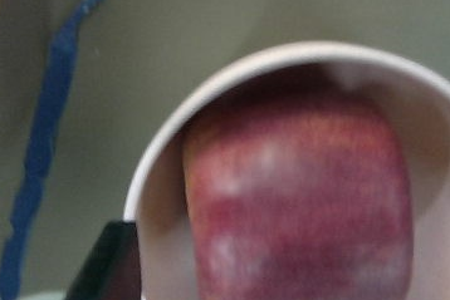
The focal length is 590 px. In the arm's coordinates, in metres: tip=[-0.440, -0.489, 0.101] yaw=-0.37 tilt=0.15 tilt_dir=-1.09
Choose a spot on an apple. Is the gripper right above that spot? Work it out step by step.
Apple: pixel (296, 178)
Where the gripper would land: (313, 233)
Offset right in the image ≈ -0.004 m
Offset up in the image ≈ 0.016 m
Image right, in the arm's axes = (cos(yaw), sin(yaw)) = (cos(-0.37), sin(-0.37)) = (0.932, -0.362)
Image up, in the arm's axes = (-sin(yaw), cos(yaw)) = (0.362, 0.932)
Move = offset right × image right + offset up × image up = -0.004 × (0.932, -0.362) + 0.016 × (0.362, 0.932) = (0.002, 0.016) m
Target = tip + move = (-0.440, -0.489) + (0.002, 0.016) = (-0.438, -0.473) m
Length of the move = √(0.002² + 0.016²) = 0.016 m
Lined up (within 0.02 m)? 0.016 < 0.02, so yes
